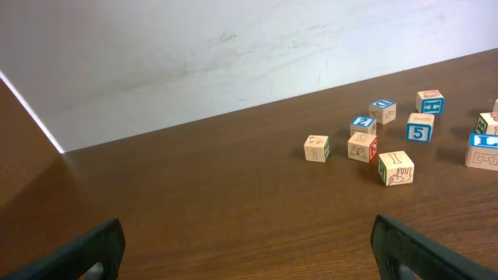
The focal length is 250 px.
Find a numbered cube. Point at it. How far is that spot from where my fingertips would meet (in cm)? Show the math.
Where the fingertips would meet: at (246, 230), depth ≈ 9.5 cm
Numbered cube: at (397, 166), depth ≈ 29.8 cm
Forward = object depth − fingertip depth = 29.8 − 9.5 = 20.3 cm
Right of the fingertips ≈ 17.7 cm
Down from the fingertips ≈ -0.3 cm
Straight-line distance = √(forward² + right² + down²) = √(20.3² + 17.7² + (-0.3)²) = 26.9 cm
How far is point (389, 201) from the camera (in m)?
0.297
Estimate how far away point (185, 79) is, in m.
0.590
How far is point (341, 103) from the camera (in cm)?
53.3
